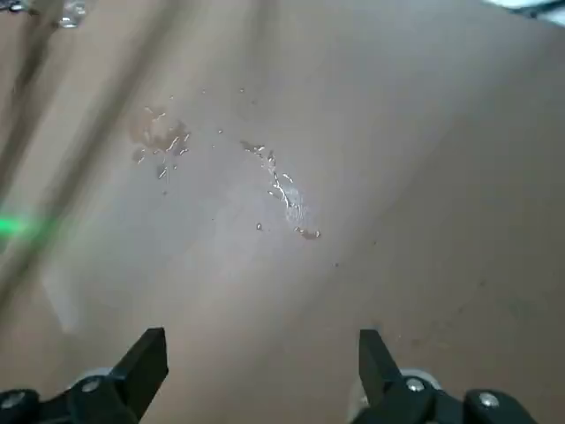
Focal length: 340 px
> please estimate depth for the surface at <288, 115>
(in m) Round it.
Around 0.51 metres
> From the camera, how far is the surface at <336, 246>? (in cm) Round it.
Around 45 centimetres
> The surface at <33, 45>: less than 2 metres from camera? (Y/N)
Y
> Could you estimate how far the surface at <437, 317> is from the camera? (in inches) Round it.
Around 15 inches
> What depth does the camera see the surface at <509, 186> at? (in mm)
Around 361 millimetres
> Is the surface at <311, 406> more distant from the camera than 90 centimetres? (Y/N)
N
